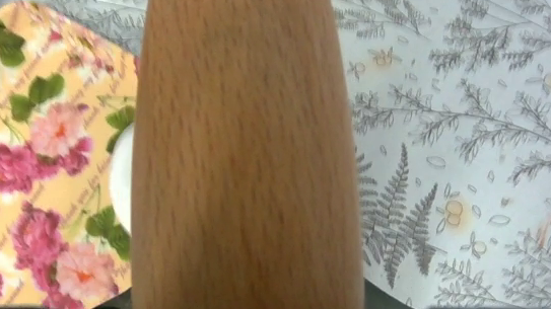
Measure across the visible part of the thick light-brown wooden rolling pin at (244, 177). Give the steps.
Real size: about 2.9 cm
Opposite edges: (133, 180), (354, 176)
Size in pixels = sqrt((354 - 133)^2 + (180 - 176)^2) = 221 px
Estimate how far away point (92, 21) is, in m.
0.27
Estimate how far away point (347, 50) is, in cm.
25.6
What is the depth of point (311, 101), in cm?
5.6
